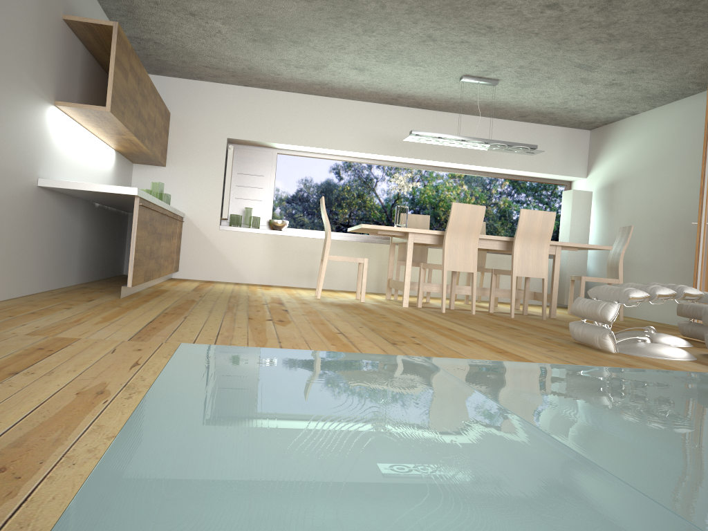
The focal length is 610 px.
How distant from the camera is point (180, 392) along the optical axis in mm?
1818

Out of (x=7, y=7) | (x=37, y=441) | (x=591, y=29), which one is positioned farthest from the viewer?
(x=591, y=29)

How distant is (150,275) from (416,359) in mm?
3260

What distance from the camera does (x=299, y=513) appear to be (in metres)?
1.05

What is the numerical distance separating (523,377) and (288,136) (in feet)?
18.8

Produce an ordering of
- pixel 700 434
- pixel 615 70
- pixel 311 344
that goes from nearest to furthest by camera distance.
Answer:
1. pixel 700 434
2. pixel 311 344
3. pixel 615 70

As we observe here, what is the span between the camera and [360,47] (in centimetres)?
588

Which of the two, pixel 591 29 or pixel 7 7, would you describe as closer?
pixel 7 7

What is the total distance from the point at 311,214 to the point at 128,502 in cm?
725

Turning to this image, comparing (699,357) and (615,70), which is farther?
(615,70)

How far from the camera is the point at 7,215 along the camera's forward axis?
371cm

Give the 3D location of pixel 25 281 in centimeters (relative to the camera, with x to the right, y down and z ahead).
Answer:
(-220, 23, 410)

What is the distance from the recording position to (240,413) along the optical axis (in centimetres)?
165

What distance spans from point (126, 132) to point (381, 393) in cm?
410

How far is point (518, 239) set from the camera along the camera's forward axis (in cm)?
574

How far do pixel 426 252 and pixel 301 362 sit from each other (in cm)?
495

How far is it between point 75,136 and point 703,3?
485cm

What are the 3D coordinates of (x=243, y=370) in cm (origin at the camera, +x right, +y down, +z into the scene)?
(-40, 45, 221)

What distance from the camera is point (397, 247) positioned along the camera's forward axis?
7.99m

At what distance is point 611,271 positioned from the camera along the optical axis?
6.70 metres

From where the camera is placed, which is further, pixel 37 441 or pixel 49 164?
pixel 49 164

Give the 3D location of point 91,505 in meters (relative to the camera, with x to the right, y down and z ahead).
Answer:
(-0.43, 0.43, 1.01)

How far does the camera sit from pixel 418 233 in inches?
233
